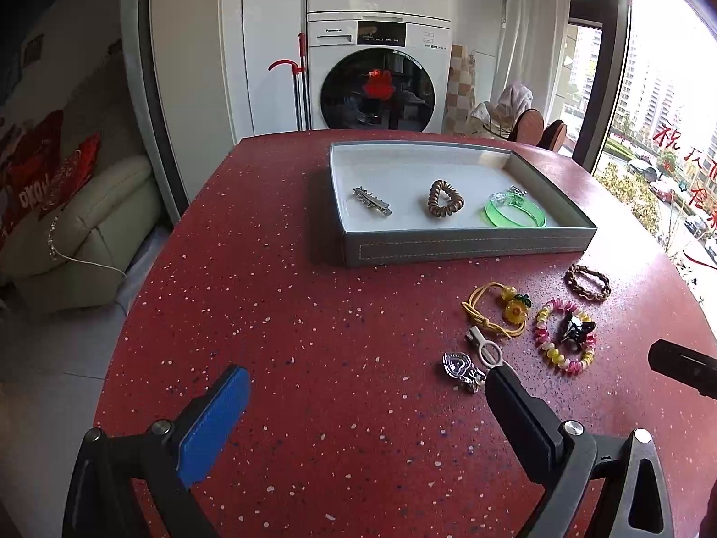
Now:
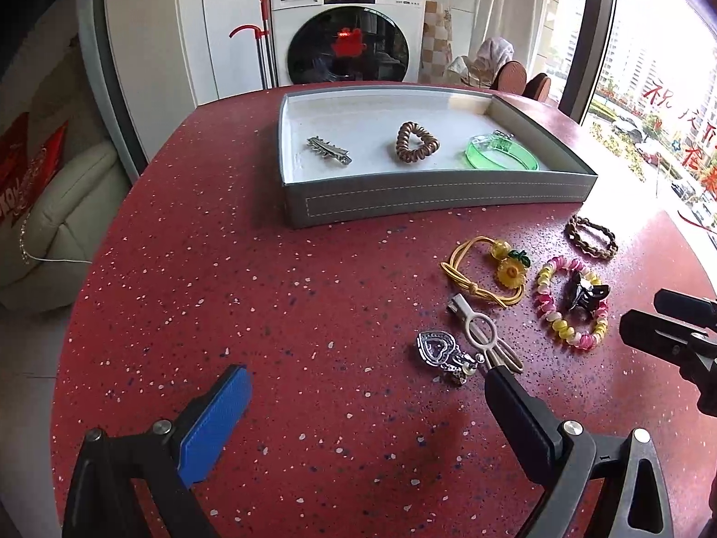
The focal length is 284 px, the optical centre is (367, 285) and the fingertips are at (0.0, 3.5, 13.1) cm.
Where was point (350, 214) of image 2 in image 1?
[392, 260]
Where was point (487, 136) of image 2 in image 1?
[504, 193]
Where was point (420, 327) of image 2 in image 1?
[445, 350]
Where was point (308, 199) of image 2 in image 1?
[361, 245]
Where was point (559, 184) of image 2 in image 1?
[562, 237]
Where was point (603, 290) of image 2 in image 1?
[590, 326]
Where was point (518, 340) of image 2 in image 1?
[518, 363]
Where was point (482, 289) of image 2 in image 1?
[493, 323]
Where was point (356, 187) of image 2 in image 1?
[398, 239]
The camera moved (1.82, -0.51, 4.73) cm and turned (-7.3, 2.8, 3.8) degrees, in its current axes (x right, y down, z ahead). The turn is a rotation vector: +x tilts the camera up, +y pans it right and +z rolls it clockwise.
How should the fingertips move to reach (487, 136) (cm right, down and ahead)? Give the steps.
Same point in image 1: (504, 193)
Lens distortion: too large to triangulate
Depth ≈ 24.2 cm
Right of the camera ≈ 12.3 cm
Down from the camera ≈ -15.3 cm
Offset = (right, down, depth) - fingertips = (12.3, -15.3, 24.2) - (0.0, 3.5, 13.1) = (12.3, -18.8, 11.1) cm
If I closed now, would that point be between the fingertips? no
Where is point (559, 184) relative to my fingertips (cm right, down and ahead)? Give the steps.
Same point in image 1: (562, 237)
Lens distortion: large, but it mostly cancels out here
Corrected for the turn = (562, 237) rotated by (7.3, -2.8, -3.8) degrees = (543, 188)
Shift in x = 543 - 559 = -16 px
Pixels from centre = 543 - 367 = 176 px
Depth = (focal length * move right - pixels from centre * move ahead) / shift = (284 * 1.82 - 176 * 4.73) / (-16) = (516.88 - 832.48) / (-16) = -315.6 / (-16) = 19.7 cm
Right of the camera ≈ 17.0 cm
Down from the camera ≈ -9.0 cm
Offset = (right, down, depth) - fingertips = (17.0, -9.0, 19.7) - (0.0, 3.5, 13.1) = (17.0, -12.5, 6.6) cm
If I closed now, would that point be between the fingertips? no
